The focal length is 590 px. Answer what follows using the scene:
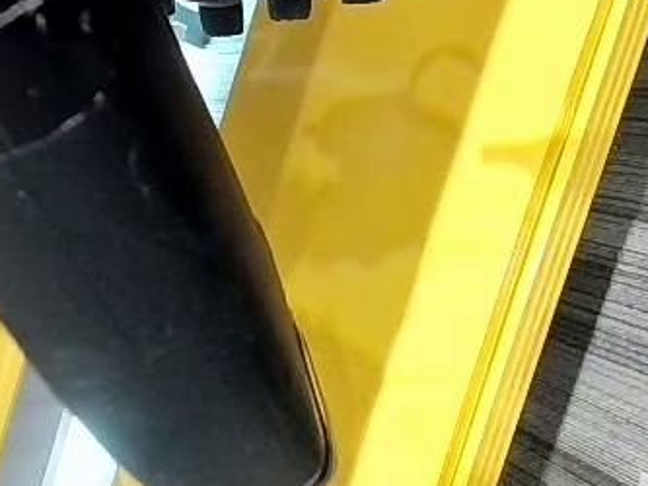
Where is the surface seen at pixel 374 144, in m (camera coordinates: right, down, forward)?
(0.044, -0.088, 0.526)

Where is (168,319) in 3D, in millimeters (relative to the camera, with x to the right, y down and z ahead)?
(-18, 9, 67)

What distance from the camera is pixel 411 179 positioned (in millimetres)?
485

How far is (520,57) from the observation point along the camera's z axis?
0.435 meters

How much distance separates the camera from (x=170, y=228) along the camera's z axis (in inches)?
2.41

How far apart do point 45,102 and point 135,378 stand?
3.5cm

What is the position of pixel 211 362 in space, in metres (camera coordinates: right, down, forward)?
(-0.014, 0.014, 0.072)

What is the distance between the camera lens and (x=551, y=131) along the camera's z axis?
0.404 m

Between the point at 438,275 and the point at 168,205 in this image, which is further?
the point at 438,275

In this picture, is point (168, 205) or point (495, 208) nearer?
point (168, 205)

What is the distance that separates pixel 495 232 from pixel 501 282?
35 mm

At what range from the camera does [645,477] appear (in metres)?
0.562

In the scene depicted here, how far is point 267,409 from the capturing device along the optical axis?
0.079 meters

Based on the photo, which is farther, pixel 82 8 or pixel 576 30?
pixel 576 30

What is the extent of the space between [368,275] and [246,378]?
42.6cm

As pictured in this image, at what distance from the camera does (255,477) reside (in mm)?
85

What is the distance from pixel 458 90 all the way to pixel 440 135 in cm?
3.8

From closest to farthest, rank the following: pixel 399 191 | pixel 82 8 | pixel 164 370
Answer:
pixel 82 8, pixel 164 370, pixel 399 191

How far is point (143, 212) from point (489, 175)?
15.67 inches

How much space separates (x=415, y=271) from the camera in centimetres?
46.1

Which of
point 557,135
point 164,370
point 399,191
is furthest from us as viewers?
point 399,191

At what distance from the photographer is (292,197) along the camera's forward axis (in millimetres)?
601

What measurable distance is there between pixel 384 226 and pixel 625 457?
293mm
